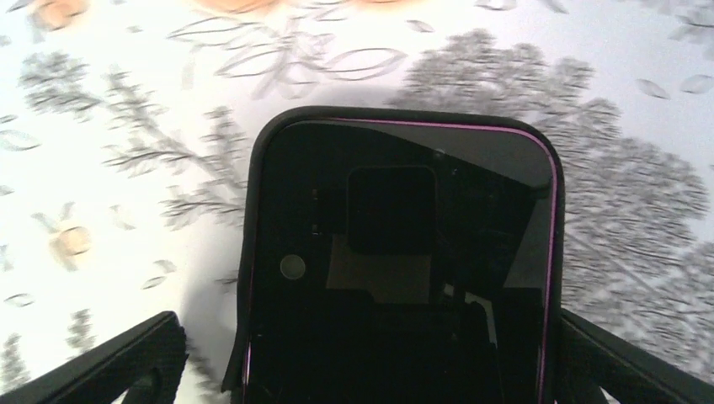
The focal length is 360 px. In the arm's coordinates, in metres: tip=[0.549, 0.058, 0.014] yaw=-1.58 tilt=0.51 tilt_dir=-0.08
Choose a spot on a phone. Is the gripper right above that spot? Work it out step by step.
Phone: at (400, 275)
Where the gripper would land: (365, 333)
Error right in the picture: about 0.008 m
Error up in the picture: about 0.017 m
Picture right, in the arm's axes = (cos(yaw), sin(yaw)) = (cos(-1.58), sin(-1.58)) = (-0.009, -1.000)
Picture up, in the arm's axes = (-sin(yaw), cos(yaw)) = (1.000, -0.009)
Move = error right * picture right + error up * picture up = 0.008 * (-0.009, -1.000) + 0.017 * (1.000, -0.009) = (0.017, -0.008) m
New position = tip + move = (0.549, 0.058) + (0.017, -0.008) = (0.566, 0.050) m
Length of the move = sqrt(0.017^2 + (-0.008)^2) = 0.019 m
Lined up (within 0.02 m)? 0.019 < 0.02, so yes
